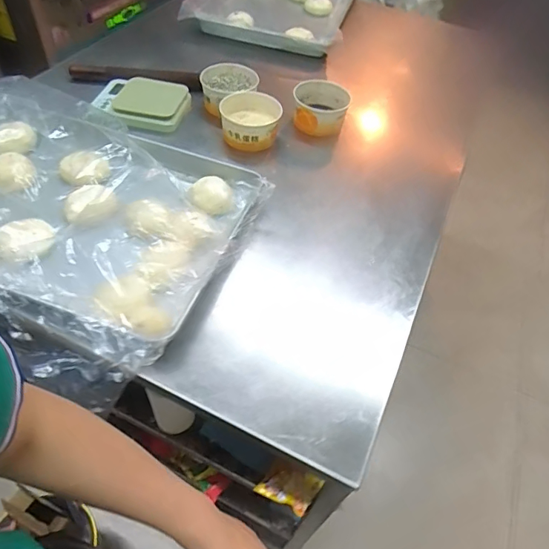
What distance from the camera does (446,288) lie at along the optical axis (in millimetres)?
1756

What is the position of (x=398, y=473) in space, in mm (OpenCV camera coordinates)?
(363, 582, 1302)

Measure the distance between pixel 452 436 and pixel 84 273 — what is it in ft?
4.040

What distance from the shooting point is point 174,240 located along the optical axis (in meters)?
0.679

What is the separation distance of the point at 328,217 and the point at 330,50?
62.9 centimetres

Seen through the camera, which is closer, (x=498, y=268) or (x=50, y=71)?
(x=50, y=71)

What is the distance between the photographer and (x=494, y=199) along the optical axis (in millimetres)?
2141

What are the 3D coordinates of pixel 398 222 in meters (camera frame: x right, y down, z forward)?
(0.244, -0.101, 0.874)

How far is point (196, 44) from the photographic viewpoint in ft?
4.207

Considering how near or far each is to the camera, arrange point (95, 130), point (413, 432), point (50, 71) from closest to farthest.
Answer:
point (95, 130) < point (50, 71) < point (413, 432)

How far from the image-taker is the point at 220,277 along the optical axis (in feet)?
2.241

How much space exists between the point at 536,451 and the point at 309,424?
1.210m

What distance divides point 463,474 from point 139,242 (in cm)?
120.4

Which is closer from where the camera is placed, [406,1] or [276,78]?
[276,78]

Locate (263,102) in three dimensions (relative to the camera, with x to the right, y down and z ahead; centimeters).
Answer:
(-2.5, -37.4, 96.5)

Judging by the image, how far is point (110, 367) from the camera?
573 millimetres

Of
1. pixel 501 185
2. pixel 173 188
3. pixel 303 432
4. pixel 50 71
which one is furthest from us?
pixel 501 185

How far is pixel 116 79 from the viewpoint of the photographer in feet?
3.446

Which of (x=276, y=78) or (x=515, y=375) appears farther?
(x=515, y=375)

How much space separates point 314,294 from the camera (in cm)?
73.8

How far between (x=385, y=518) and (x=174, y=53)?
4.689 ft

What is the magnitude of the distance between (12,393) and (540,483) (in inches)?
61.65

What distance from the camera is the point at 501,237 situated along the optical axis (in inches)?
80.42
